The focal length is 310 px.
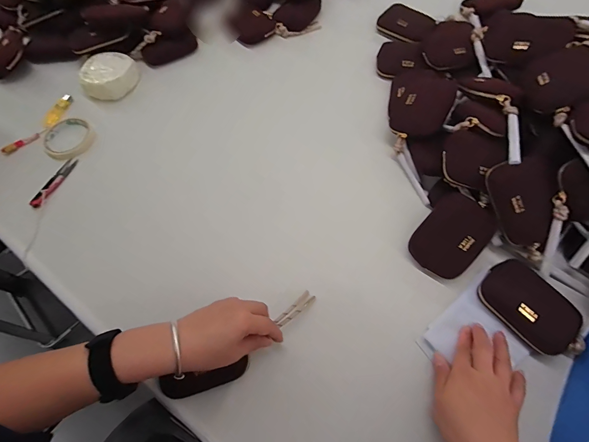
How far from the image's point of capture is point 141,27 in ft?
2.22

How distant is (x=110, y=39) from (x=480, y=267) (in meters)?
0.82

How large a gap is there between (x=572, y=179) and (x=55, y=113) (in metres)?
0.88

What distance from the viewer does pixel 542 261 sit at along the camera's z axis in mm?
438

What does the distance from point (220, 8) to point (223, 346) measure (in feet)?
2.55

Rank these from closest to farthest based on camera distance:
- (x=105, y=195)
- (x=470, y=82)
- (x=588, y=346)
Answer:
(x=588, y=346) < (x=470, y=82) < (x=105, y=195)

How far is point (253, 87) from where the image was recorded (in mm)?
658

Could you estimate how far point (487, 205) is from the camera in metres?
0.46

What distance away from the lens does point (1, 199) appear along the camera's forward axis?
1.747ft

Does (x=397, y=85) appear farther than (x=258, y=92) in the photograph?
No

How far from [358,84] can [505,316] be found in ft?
1.57

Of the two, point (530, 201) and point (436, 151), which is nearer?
point (530, 201)

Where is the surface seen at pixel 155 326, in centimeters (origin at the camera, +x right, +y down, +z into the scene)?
(-14.9, 11.3, 33.6)

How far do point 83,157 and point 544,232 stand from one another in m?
0.76

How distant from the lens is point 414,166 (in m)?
0.52

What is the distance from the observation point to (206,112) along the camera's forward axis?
636 mm

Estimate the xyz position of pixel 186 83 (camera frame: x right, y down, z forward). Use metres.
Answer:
(-0.225, -0.286, 0.654)

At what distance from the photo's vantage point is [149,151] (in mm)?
613

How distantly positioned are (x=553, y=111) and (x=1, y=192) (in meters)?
0.89

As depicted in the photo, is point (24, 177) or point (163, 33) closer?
point (24, 177)

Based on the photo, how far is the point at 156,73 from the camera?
0.67m

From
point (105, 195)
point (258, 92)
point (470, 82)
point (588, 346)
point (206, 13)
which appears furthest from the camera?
point (206, 13)

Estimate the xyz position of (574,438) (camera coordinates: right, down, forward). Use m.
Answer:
(0.305, 0.237, 0.341)
